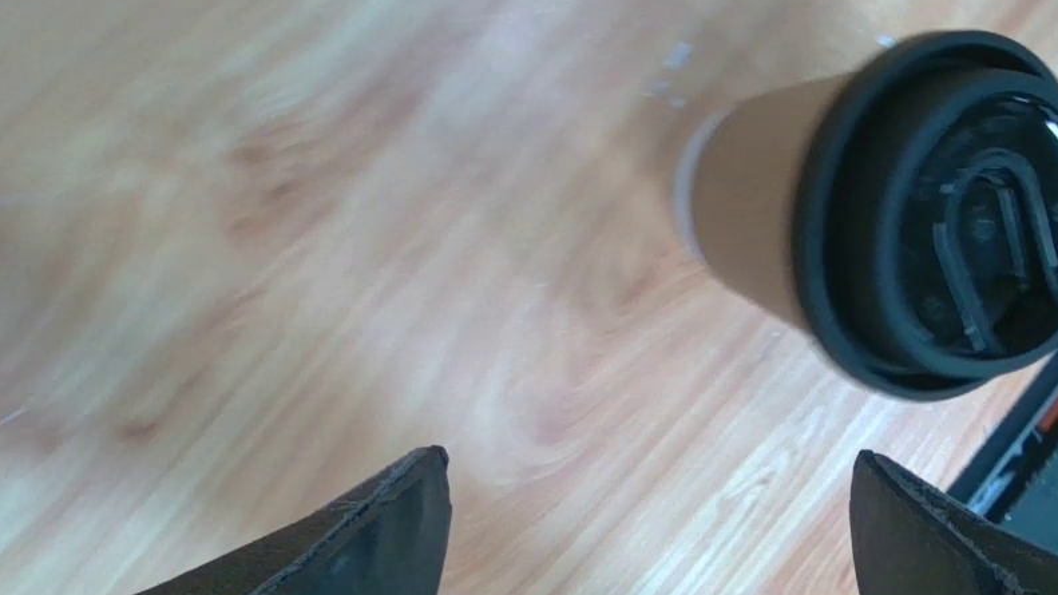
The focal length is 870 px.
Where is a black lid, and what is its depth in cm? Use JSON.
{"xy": [946, 191], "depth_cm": 18.5}
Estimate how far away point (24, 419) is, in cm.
21.7
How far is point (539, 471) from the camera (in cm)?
28.2
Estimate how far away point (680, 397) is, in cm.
29.8
